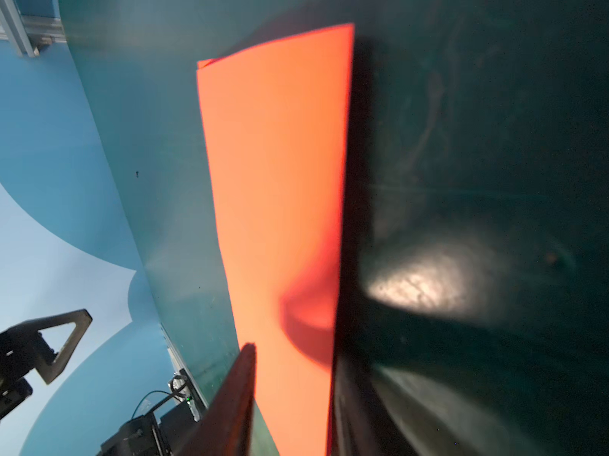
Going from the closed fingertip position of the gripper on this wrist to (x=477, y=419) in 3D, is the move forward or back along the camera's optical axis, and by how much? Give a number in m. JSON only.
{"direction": "back", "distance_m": 0.031}

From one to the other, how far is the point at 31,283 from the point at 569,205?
2.758ft

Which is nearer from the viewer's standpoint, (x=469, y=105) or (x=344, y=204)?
(x=469, y=105)

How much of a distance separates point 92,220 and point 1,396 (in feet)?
1.51

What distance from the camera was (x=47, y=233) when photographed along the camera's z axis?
1.816 ft

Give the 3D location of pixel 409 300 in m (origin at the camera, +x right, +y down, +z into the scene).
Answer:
(0.027, 0.017, 0.069)

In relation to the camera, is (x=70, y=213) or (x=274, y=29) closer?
(x=274, y=29)

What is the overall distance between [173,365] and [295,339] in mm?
820

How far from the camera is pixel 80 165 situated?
571 millimetres

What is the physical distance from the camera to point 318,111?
63mm

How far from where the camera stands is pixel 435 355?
68 mm

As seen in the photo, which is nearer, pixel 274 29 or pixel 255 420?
pixel 274 29

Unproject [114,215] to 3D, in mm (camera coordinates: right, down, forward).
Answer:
(-486, -30, 626)

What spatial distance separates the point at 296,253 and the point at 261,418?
167 millimetres

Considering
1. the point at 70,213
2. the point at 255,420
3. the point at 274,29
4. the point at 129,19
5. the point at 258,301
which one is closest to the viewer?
the point at 274,29

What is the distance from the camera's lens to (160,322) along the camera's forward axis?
72.0 centimetres

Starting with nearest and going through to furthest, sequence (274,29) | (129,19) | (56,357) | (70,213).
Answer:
1. (274,29)
2. (129,19)
3. (56,357)
4. (70,213)

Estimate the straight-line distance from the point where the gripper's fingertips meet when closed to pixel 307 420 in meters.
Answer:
0.04

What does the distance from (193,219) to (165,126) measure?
64 mm

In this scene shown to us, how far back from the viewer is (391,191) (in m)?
0.06

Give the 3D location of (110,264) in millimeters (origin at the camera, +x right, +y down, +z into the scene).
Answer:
(-501, 86, 638)

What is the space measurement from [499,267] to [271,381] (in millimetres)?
133

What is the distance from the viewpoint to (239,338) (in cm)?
18.4

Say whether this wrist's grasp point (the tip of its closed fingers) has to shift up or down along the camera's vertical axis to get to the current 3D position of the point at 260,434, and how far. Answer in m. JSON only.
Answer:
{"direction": "down", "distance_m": 0.110}

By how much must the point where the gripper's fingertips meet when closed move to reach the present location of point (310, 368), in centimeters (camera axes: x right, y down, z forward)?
(0.8, 0.5, 0.5)

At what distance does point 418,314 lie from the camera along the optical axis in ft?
0.22

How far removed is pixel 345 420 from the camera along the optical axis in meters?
0.08
